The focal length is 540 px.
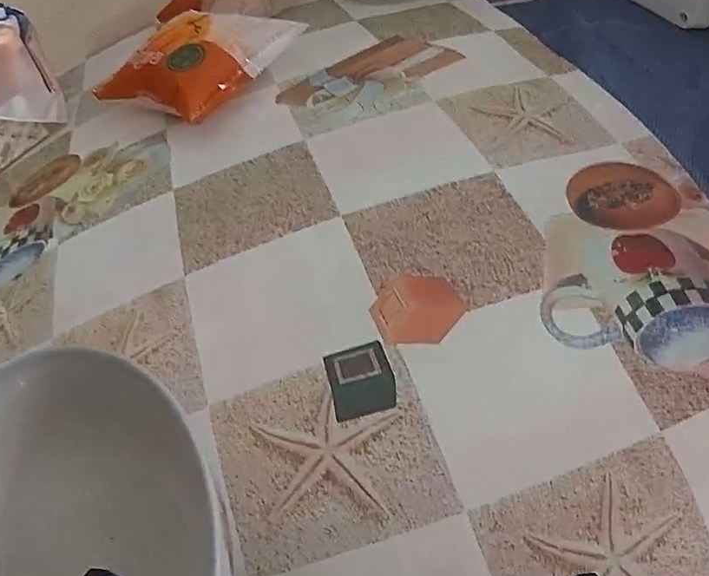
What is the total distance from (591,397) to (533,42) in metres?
0.231

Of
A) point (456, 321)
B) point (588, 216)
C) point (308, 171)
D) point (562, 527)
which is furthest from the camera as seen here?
point (308, 171)

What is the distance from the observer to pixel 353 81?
0.919 feet

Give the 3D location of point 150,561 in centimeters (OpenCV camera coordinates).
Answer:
(-5.9, 7.5, 12.9)

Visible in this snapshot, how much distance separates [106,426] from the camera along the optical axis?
0.131 metres

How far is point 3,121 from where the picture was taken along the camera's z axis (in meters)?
0.293

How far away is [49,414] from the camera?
0.438 ft

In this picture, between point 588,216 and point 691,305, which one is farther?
point 588,216

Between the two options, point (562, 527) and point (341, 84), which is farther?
point (341, 84)

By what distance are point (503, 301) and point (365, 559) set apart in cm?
9.7

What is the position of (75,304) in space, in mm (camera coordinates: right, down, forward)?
(-124, 2, 217)

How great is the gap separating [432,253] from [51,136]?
292 millimetres

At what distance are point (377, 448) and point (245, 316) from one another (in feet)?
0.236

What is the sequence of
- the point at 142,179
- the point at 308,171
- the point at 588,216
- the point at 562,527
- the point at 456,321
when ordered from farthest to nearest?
the point at 142,179, the point at 308,171, the point at 588,216, the point at 456,321, the point at 562,527

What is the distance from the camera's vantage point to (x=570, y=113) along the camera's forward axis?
9.42 inches

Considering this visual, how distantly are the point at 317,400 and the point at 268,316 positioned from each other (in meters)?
0.040

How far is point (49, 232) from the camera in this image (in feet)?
0.840

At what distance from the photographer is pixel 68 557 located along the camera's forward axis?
13.2 cm

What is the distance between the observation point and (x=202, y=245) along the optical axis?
0.221 m

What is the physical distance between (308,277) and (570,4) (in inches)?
11.24

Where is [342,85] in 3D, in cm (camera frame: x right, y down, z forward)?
(-0.6, -11.3, 27.9)

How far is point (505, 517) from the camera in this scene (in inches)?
5.34

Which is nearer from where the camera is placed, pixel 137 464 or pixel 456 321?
pixel 137 464
